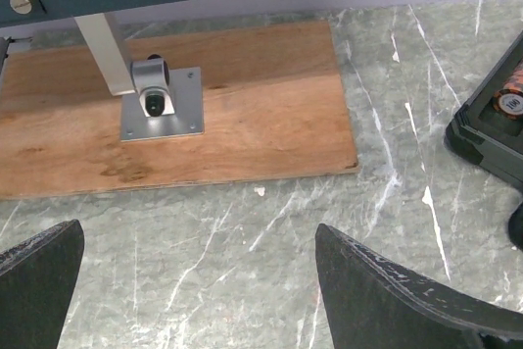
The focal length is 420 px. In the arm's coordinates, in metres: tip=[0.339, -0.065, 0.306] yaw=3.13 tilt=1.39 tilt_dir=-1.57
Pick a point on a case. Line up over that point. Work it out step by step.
Case: pixel (488, 138)
Spot straight below the gripper: (231, 347)
Error right in the picture ≈ 0.259 m
Error up in the picture ≈ 0.185 m
Picture right, in the arm's axes = (cos(yaw), sin(yaw)) = (cos(3.13), sin(3.13)) = (-1.000, 0.012)
Picture up, in the arm's axes = (-sin(yaw), cos(yaw)) = (-0.012, -1.000)
Move = error right · picture right + error up · picture up = 0.259 · (-1.000, 0.012) + 0.185 · (-0.012, -1.000) = (-0.261, -0.182) m
Goal = tip + move = (0.339, -0.065) + (-0.261, -0.182) = (0.078, -0.247) m
Distance to move = √((-0.261)² + (-0.182)²) = 0.318 m
Lined up to begin with (within 0.02 m)? 0.318 ≥ 0.02, so no
